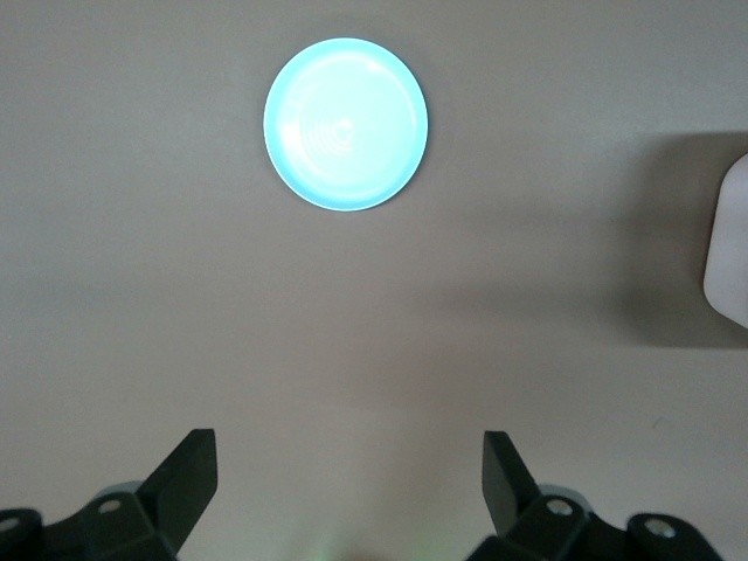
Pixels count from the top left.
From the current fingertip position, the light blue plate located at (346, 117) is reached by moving 26 mm left, 223 mm up and 376 mm forward.
